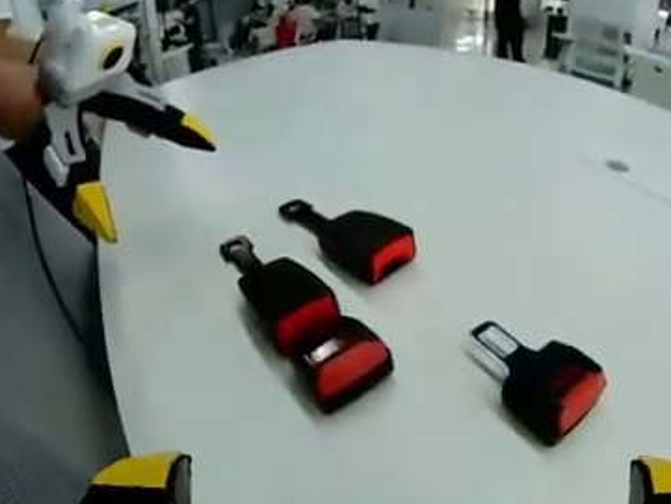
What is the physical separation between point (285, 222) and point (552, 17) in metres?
5.148

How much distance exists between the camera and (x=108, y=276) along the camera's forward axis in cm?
36.6

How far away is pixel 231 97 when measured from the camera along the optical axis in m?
0.909

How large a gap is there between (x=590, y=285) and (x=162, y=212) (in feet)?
1.523

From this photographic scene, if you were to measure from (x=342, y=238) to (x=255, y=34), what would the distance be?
18.357ft

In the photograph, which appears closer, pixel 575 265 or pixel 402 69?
pixel 575 265

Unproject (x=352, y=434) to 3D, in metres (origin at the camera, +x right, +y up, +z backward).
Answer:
(0.007, -0.103, -0.208)

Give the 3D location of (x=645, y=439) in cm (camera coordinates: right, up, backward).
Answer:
(18.1, -11.3, -16.2)

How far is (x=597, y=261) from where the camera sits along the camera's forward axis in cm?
29.5

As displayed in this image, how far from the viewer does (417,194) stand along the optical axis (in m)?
0.414

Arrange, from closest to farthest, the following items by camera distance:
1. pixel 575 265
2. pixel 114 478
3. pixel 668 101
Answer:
pixel 114 478
pixel 575 265
pixel 668 101

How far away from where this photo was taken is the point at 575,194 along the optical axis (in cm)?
38.7

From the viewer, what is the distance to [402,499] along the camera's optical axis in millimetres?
172

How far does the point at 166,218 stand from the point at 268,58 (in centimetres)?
119.6

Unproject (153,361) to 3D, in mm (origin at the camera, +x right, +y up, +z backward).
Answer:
(-140, -79, -269)

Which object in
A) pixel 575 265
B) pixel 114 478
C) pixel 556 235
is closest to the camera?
pixel 114 478

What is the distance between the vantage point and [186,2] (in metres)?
4.965

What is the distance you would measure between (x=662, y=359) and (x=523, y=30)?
16.953 feet

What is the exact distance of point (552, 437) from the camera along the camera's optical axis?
17.3 centimetres

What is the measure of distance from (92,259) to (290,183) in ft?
0.862

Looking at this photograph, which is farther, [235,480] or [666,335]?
[666,335]

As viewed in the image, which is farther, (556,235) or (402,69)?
(402,69)

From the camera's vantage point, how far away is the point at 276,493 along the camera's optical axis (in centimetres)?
18.3
